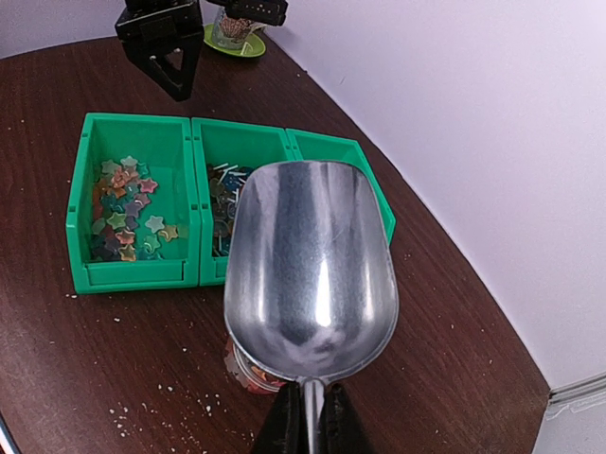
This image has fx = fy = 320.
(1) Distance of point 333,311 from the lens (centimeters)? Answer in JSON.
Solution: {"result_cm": 11.3}
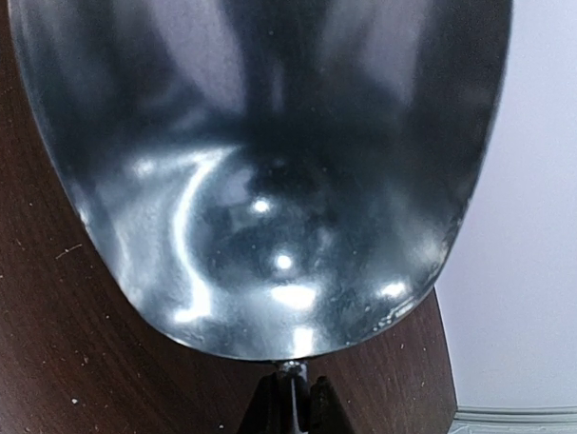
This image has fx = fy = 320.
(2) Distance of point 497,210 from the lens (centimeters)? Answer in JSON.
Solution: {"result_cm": 43.2}
